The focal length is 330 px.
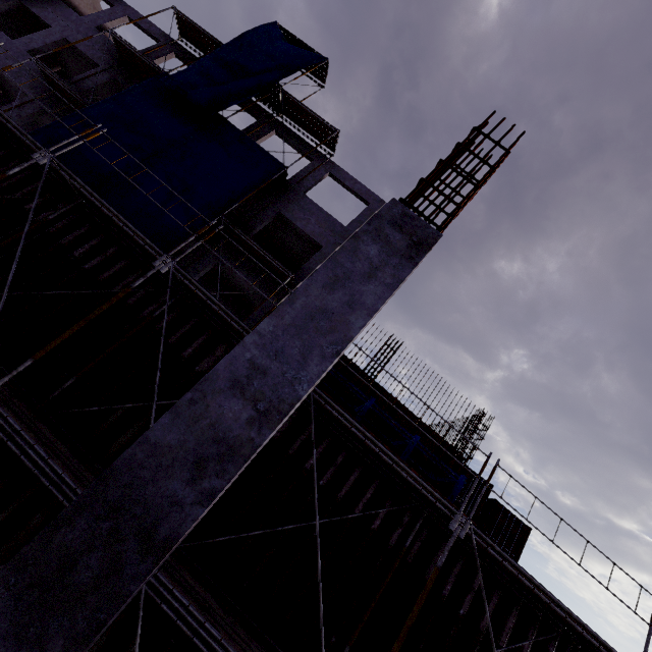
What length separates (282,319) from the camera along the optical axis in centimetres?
248

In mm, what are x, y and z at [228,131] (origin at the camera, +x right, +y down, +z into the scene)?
(-4547, -9069, 15234)

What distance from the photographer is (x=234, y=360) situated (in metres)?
2.31

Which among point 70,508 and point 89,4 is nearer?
point 70,508

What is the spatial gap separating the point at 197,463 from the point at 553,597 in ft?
24.8

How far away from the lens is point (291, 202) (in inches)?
653

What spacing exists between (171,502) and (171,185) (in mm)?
14651

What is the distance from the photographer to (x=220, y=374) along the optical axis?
2256 mm

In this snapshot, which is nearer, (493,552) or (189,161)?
(493,552)

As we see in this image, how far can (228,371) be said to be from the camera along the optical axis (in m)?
2.27

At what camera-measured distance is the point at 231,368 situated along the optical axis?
2.28m

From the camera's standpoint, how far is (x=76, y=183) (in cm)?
744

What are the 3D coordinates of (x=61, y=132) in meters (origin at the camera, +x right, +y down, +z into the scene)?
(-11.05, -8.07, 13.62)

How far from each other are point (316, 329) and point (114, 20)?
27712 millimetres

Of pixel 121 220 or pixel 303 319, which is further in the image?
pixel 121 220

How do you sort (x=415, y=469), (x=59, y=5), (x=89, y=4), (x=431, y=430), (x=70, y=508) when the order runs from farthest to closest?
(x=89, y=4) > (x=59, y=5) > (x=431, y=430) > (x=415, y=469) > (x=70, y=508)

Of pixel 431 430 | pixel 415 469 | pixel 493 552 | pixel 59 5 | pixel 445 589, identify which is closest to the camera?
pixel 493 552

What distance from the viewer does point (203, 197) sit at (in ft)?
45.0

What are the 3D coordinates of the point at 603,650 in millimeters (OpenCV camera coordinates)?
(4943, 5777, 5805)

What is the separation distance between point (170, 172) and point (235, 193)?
2823 mm

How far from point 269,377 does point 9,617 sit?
176cm

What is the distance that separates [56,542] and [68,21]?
92.8 feet

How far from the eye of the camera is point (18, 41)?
17422 mm
